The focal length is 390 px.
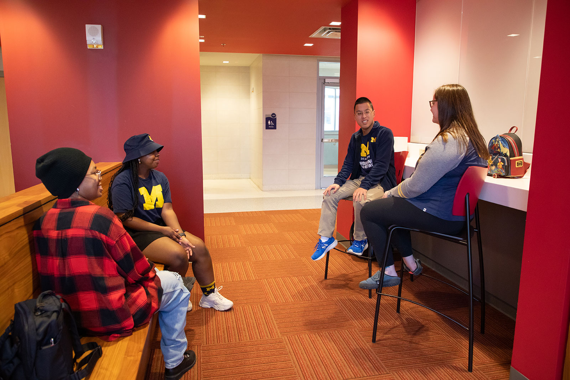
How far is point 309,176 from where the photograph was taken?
827 centimetres

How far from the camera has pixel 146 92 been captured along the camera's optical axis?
3619 mm

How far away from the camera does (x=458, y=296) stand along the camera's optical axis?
3031 millimetres

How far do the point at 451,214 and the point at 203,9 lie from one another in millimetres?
3697

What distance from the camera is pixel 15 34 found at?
3.35m

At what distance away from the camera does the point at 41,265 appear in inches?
57.9

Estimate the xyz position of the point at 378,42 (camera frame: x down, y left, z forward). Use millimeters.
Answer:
(-1496, -943, 3988)

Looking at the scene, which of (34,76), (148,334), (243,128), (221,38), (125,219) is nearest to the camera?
(148,334)

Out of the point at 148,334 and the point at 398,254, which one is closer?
the point at 148,334

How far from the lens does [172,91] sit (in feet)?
11.9

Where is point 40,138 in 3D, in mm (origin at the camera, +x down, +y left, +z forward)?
(-457, 2166, 3490)

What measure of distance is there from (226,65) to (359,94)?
236 inches

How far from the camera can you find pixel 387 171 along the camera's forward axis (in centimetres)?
315

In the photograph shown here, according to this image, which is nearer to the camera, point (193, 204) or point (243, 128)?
point (193, 204)

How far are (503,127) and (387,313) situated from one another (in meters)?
1.63

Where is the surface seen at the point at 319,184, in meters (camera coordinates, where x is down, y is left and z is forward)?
(-0.12, -0.72, 8.40)

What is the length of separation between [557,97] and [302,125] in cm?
644

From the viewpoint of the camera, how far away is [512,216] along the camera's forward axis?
2.66 m

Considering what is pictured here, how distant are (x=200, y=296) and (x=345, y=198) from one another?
1380 mm

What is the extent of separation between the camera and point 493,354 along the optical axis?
227 cm

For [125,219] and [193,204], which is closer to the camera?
[125,219]

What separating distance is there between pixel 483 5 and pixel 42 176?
10.9 feet

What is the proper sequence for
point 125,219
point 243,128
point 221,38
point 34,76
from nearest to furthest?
point 125,219 < point 34,76 < point 221,38 < point 243,128
